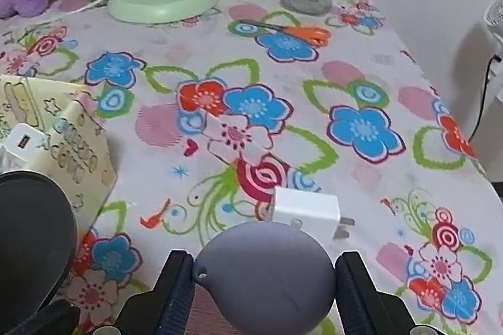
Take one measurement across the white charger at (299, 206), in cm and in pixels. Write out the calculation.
True size ≈ 5.0 cm
Opposite edges: (273, 195), (342, 225)
Size in the image = sqrt((342 - 273)^2 + (225 - 195)^2) = 75 px
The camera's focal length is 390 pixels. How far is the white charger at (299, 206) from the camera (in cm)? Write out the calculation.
Distance = focal length * true size / size in the image = 390 * 5.0 / 75 = 26.0 cm
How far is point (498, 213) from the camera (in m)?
0.32
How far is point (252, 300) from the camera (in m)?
0.11
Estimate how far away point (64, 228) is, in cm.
11.6
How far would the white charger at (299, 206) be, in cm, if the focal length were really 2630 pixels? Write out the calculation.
Distance = focal length * true size / size in the image = 2630 * 5.0 / 75 = 175.3 cm
